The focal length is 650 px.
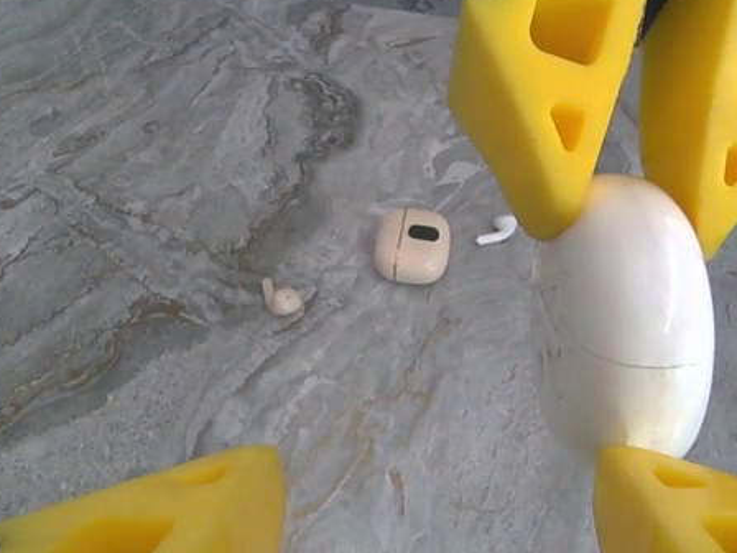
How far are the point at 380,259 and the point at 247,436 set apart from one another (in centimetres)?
12.6

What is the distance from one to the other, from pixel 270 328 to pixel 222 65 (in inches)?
10.95

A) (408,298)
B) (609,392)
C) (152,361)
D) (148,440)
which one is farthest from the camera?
(408,298)

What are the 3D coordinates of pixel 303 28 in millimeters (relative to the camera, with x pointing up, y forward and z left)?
(228, 588, 60)

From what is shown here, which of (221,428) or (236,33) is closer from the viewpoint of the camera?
(221,428)

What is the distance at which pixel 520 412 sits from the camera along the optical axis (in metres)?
0.34

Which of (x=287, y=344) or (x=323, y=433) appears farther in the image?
(x=287, y=344)

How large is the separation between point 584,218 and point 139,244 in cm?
37.0

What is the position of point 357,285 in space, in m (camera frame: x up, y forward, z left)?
(-0.005, 0.394, 0.006)

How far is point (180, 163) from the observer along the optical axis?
1.525 ft

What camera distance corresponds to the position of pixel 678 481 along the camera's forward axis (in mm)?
75

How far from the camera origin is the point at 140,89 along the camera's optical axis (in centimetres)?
52.2

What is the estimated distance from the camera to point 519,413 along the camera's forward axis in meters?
0.34

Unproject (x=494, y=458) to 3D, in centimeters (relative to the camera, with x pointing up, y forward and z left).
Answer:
(-9.0, 32.3, -6.3)

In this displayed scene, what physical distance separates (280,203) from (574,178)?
0.36 meters

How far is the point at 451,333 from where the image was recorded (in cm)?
37.1

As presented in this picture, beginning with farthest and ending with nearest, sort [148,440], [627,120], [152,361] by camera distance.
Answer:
1. [627,120]
2. [152,361]
3. [148,440]

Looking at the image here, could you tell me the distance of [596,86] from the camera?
84 millimetres

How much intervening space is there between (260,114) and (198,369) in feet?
0.75

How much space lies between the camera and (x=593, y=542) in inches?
11.70

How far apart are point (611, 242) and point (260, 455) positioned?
0.06 m

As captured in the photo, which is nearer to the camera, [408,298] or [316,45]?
[408,298]

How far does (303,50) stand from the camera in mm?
565
